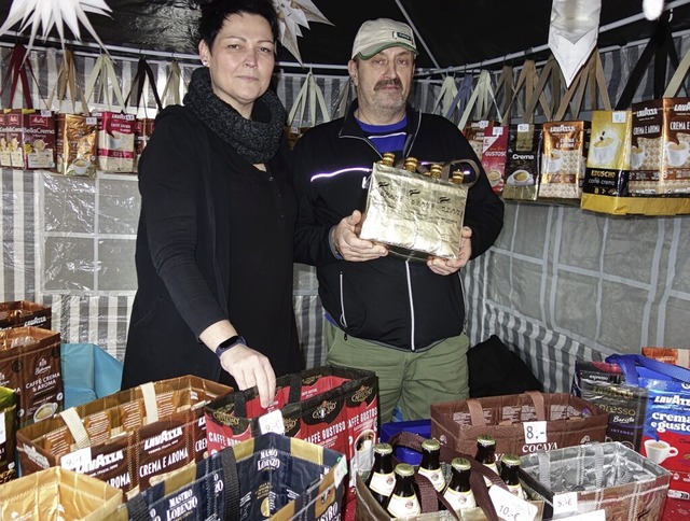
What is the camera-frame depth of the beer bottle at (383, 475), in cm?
98.6
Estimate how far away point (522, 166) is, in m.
2.256
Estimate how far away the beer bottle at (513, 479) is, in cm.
98.7
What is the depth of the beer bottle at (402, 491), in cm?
94.2
